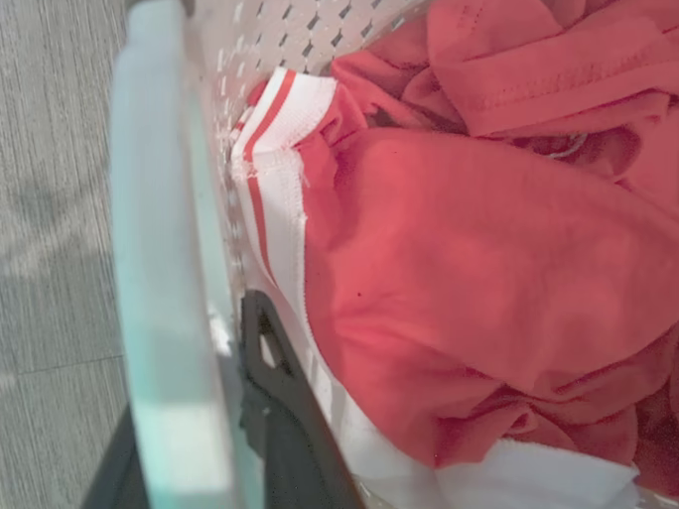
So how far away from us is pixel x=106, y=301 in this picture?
8.4 in
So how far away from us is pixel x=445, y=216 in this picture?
7.0 in
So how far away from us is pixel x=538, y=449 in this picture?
7.2 in
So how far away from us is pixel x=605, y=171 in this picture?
7.2 in
